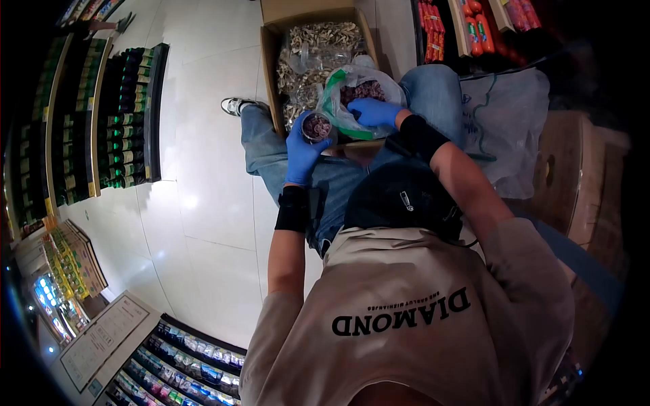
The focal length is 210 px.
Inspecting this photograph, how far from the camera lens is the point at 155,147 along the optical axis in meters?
1.087

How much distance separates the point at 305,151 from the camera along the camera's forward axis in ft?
1.575

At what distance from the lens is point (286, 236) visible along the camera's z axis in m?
0.448

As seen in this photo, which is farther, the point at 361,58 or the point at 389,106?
the point at 361,58

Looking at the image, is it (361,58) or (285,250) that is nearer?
(285,250)

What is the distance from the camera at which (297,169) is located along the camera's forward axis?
1.586 feet

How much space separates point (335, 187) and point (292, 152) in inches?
5.22

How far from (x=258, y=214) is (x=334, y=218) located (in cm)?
78.6

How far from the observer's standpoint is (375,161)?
18.57 inches

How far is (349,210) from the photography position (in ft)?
1.361

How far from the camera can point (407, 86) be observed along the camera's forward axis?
47.4 centimetres

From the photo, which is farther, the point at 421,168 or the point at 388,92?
the point at 388,92

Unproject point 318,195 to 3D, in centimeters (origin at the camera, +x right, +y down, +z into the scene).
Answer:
(0.1, -1.8, 46.9)

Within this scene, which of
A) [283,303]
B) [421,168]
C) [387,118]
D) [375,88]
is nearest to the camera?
[283,303]

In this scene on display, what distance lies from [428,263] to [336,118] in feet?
1.329

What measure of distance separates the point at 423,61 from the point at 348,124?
0.647 metres

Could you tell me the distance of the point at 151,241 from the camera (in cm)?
142.3

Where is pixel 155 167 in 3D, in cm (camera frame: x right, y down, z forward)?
(-115.1, -25.2, 112.6)

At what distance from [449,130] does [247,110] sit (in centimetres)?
80.1

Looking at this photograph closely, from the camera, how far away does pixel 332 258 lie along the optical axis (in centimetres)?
40.7

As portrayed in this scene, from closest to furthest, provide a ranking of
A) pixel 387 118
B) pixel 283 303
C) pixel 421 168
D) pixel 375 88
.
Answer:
pixel 283 303 → pixel 421 168 → pixel 387 118 → pixel 375 88

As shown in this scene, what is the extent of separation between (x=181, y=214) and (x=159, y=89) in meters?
0.922

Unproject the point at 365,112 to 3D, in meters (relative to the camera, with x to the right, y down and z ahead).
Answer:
(0.117, -0.227, 0.477)
